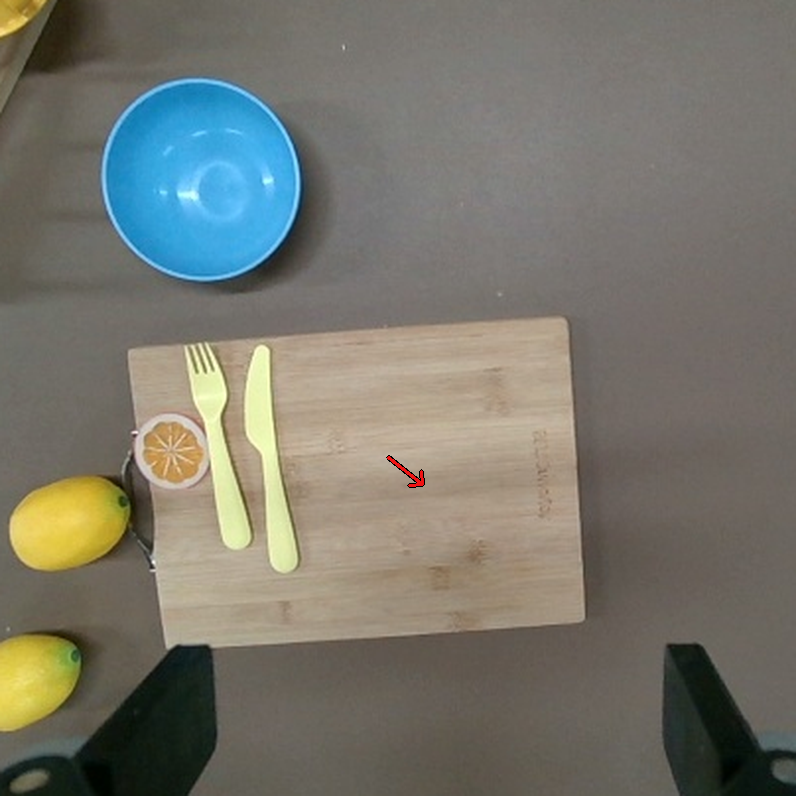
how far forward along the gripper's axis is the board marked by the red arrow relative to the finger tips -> approximately 41.0 centimetres
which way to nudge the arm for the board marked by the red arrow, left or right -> left
